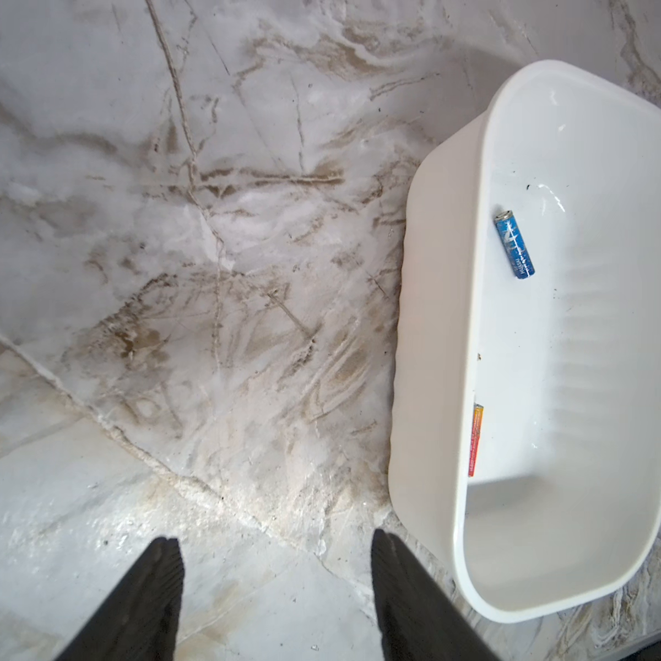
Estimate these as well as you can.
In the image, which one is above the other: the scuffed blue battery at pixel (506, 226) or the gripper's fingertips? the scuffed blue battery at pixel (506, 226)
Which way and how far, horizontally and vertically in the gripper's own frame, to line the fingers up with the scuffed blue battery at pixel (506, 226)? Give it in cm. right: 14.7 cm; up: 4.4 cm
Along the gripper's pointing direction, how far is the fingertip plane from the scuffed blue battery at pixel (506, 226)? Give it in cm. about 18.2 cm
